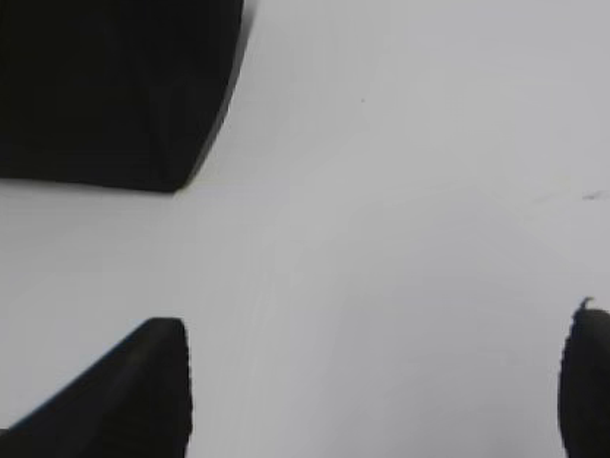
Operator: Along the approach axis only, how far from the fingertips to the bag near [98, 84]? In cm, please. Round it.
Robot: 25
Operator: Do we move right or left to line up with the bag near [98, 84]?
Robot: left
